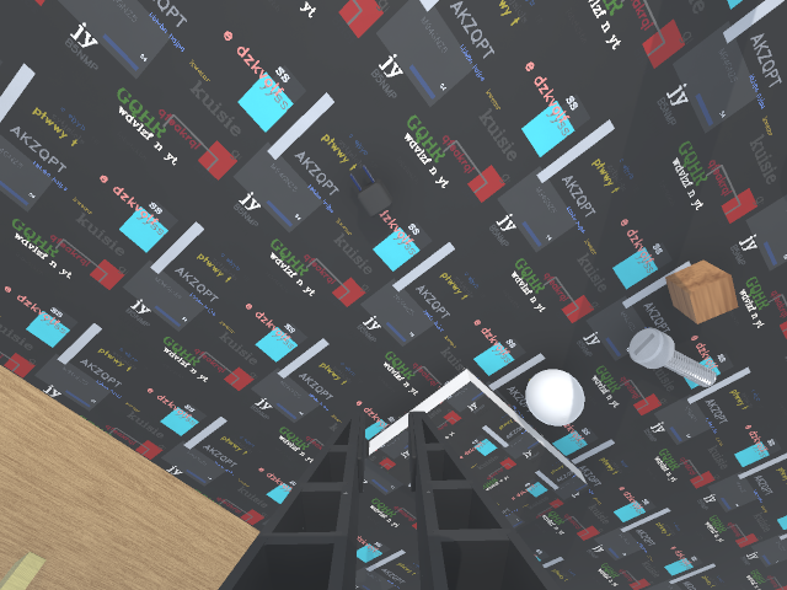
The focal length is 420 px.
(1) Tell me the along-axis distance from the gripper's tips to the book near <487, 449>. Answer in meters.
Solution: 0.26 meters
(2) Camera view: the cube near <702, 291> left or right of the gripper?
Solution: Right
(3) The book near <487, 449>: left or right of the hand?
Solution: Right
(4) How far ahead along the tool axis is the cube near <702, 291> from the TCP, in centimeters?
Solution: 24 centimeters
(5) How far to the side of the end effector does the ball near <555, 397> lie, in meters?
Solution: Right by 0.16 meters
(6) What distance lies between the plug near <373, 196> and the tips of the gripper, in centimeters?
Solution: 25 centimeters
